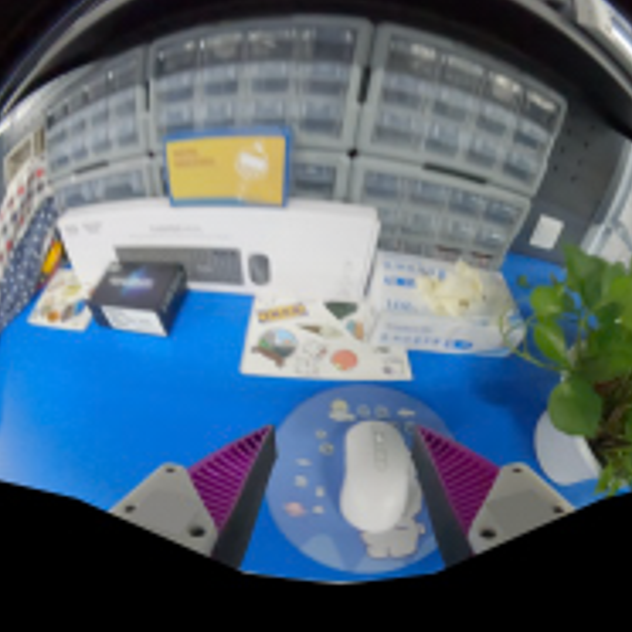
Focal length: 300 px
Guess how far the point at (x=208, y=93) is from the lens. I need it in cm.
Its depth is about 27.1 centimeters.
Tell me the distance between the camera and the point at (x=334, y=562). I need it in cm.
Roughly 20.2 centimeters from the viewpoint.
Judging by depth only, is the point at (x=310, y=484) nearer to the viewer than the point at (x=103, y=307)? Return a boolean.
true
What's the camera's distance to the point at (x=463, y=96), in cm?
Approximately 25.0 centimeters.
